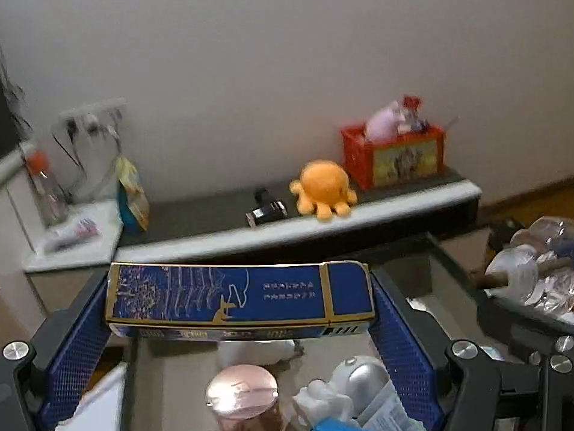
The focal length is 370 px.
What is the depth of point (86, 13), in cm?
106.8
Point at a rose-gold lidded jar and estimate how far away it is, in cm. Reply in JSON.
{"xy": [246, 405], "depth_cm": 19.4}
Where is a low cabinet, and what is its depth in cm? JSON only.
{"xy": [366, 212], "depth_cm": 103.5}
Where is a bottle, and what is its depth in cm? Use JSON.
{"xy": [541, 269], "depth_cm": 10.7}
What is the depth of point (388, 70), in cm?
123.2
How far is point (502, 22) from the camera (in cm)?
118.2
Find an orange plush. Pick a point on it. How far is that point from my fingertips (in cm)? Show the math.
Where the fingertips would meet: at (235, 271), depth ~ 13.1 cm
Orange plush: at (321, 191), depth ~ 105.1 cm
Ahead = object depth - fingertip depth = 105.1 - 13.1 = 92.0 cm
Right of the fingertips ~ 24.6 cm
Down from the fingertips ~ 1.3 cm
Straight-line distance = sqrt(ahead**2 + right**2 + down**2) = sqrt(92.0**2 + 24.6**2 + 1.3**2) = 95.2 cm
